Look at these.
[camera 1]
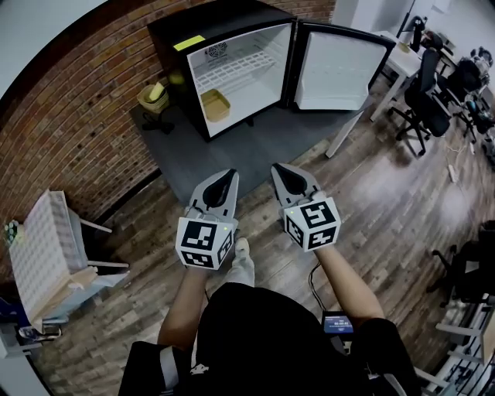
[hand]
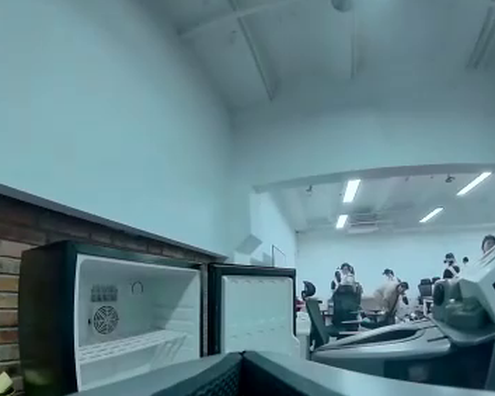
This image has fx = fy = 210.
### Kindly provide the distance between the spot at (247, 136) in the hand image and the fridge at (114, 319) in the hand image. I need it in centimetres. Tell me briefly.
approx 217.0 cm

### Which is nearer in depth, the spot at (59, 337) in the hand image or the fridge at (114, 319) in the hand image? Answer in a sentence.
The spot at (59, 337) in the hand image is closer.

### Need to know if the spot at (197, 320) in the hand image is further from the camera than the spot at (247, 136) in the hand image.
no

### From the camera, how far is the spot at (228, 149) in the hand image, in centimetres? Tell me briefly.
Somewhere near 224.4 cm.

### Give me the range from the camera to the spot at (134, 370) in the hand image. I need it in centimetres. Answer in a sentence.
It's about 46.6 cm away.

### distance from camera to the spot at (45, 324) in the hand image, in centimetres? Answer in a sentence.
I'd say 24.3 cm.

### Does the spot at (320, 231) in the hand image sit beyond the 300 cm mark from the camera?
yes

